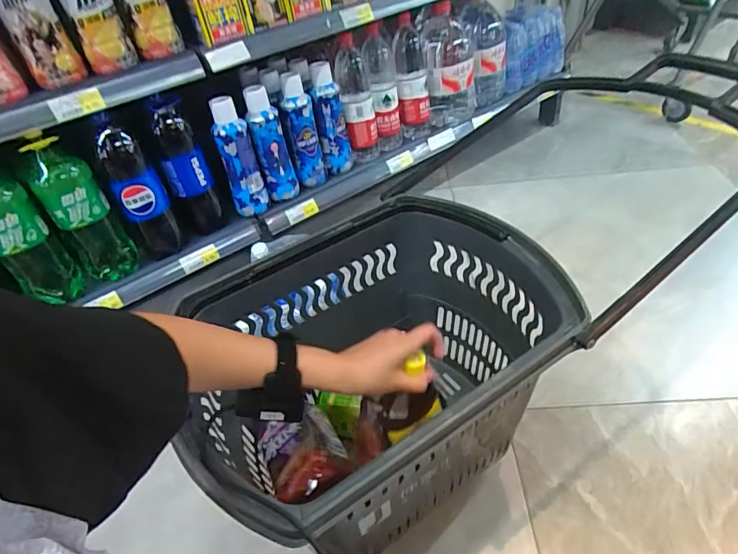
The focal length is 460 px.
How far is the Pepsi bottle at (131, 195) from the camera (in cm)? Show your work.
Endpoints: (95, 115), (174, 253)
True size ≈ 33.9 cm
Apparent size = √((174 − 95)² + (253 − 115)²) = 159 px
Distance = focal length × true size ÷ apparent size = 460 × 33.9 ÷ 159 = 98.1 cm
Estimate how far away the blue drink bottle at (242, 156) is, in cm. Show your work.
Endpoints: (218, 96), (257, 215)
True size ≈ 29.2 cm
Apparent size = √((257 − 218)² + (215 − 96)²) = 125 px
Distance = focal length × true size ÷ apparent size = 460 × 29.2 ÷ 125 = 107.5 cm
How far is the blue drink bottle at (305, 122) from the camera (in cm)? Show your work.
Endpoints: (288, 72), (313, 187)
True size ≈ 29.8 cm
Apparent size = √((313 − 288)² + (187 − 72)²) = 118 px
Distance = focal length × true size ÷ apparent size = 460 × 29.8 ÷ 118 = 116.2 cm
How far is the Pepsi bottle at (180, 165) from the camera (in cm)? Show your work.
Endpoints: (155, 95), (212, 232)
True size ≈ 33.1 cm
Apparent size = √((212 − 155)² + (232 − 95)²) = 148 px
Distance = focal length × true size ÷ apparent size = 460 × 33.1 ÷ 148 = 102.9 cm
